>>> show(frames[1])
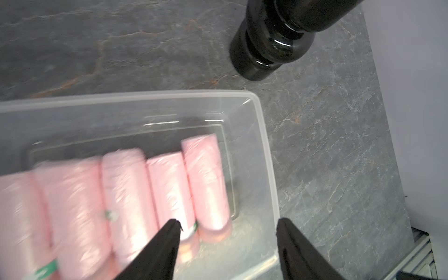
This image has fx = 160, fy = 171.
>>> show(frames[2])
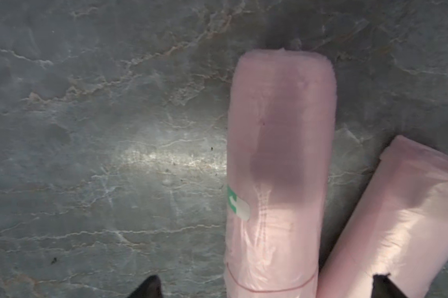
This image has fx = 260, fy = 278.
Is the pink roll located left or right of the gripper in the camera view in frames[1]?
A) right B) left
B
